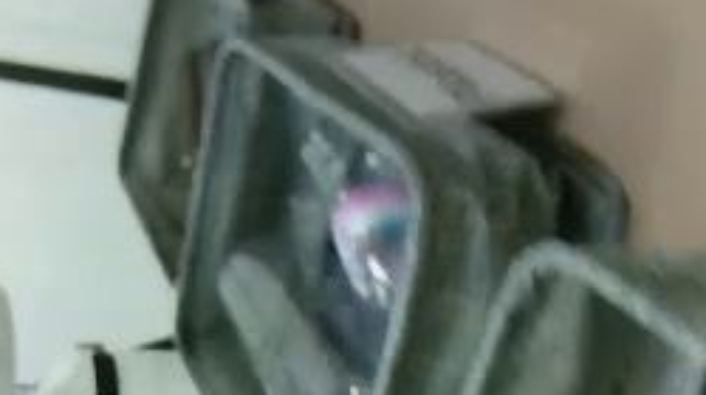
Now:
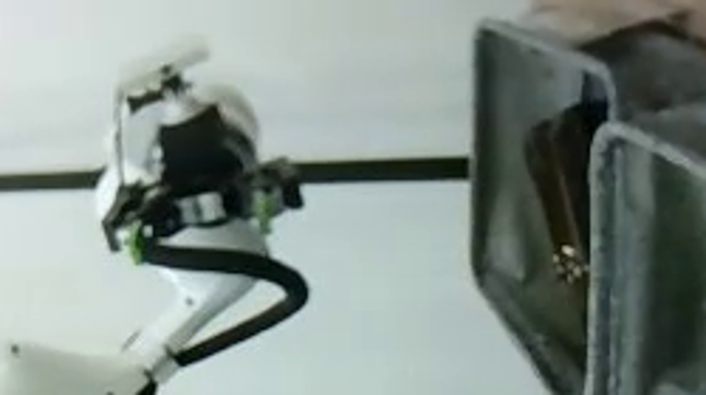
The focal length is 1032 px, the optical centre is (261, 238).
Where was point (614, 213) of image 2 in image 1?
[224, 110]
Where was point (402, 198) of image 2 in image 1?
[63, 105]
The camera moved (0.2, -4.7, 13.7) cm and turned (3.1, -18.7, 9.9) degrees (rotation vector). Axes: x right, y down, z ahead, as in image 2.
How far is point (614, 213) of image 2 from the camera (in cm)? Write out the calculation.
Same point in image 1: (224, 110)
Lens distortion: too large to triangulate
Depth ≈ 49.1 cm
